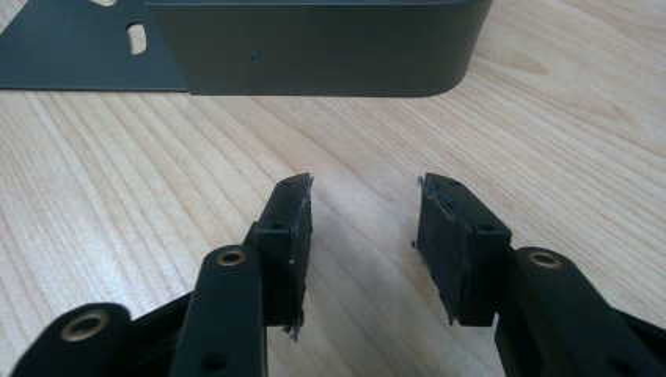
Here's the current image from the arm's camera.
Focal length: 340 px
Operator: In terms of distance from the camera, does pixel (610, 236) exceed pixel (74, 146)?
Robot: no
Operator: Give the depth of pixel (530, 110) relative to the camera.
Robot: roughly 137 millimeters
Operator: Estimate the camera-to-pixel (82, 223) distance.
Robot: roughly 116 millimeters
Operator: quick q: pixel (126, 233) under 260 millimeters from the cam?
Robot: yes
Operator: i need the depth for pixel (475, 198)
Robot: roughly 79 millimeters
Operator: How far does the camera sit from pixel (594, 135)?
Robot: roughly 130 millimeters
